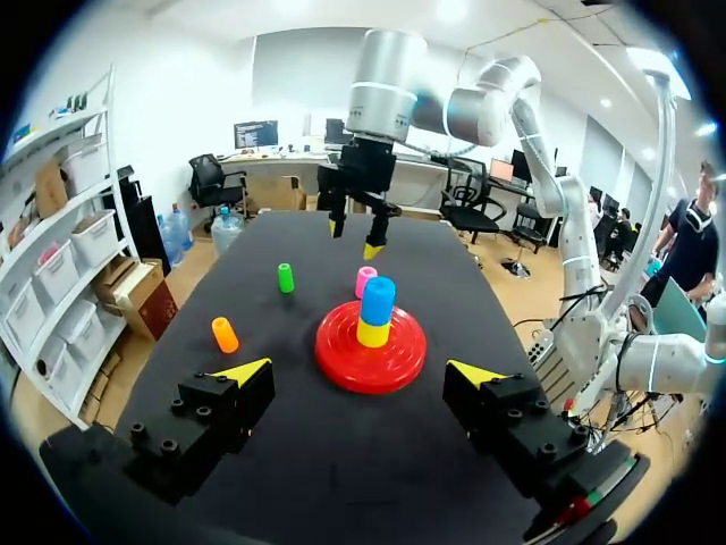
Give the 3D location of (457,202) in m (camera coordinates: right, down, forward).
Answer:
(0.929, -0.805, 2.361)

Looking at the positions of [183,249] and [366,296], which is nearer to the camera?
[366,296]

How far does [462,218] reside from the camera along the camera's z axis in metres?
1.900

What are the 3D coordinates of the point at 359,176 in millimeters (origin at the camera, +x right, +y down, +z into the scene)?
(-18, -148, 329)

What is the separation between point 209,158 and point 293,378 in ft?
9.444

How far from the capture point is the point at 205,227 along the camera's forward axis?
2396 millimetres

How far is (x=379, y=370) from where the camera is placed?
31.0 cm

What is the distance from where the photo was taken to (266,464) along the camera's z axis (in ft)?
0.654

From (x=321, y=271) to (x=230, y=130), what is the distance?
3.347 metres

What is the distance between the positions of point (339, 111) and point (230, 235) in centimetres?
207.3

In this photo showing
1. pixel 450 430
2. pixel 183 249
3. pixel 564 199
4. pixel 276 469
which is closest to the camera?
pixel 276 469

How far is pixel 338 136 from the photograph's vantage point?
249.3cm

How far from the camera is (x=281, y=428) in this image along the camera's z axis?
0.810ft

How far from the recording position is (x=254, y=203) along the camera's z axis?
2075 mm

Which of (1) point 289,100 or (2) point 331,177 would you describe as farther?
(1) point 289,100

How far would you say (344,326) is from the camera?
1.219 feet

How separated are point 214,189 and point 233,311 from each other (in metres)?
2.610

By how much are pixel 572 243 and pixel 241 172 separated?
9.975 feet

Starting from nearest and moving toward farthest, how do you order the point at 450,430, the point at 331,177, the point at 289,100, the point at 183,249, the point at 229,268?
the point at 450,430 → the point at 331,177 → the point at 229,268 → the point at 183,249 → the point at 289,100

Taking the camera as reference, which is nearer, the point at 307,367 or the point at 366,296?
the point at 366,296

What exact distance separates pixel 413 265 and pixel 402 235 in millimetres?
185

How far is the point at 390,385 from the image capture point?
0.299 meters

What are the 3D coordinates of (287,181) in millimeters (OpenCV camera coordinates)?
(-755, -873, 1946)
